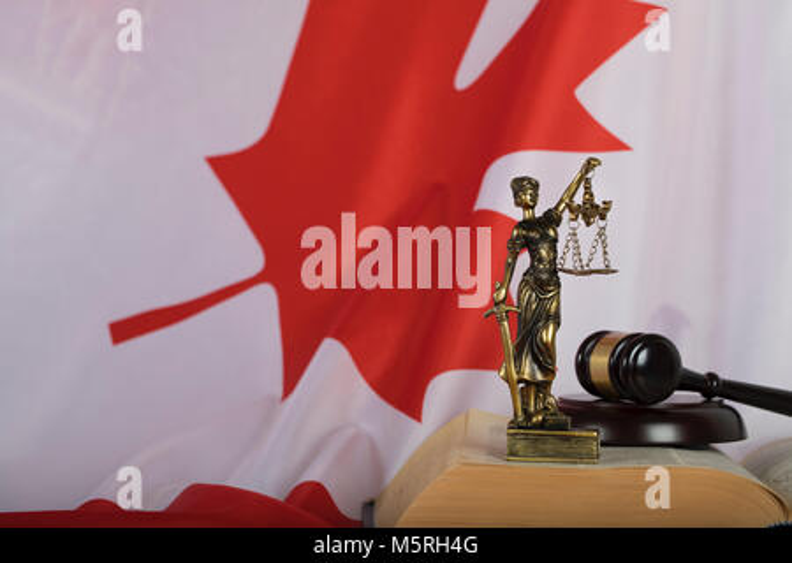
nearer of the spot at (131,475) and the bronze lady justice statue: The bronze lady justice statue.
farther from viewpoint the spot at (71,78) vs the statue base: The spot at (71,78).
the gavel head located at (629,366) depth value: 80 centimetres.
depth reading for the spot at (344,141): 102 centimetres.
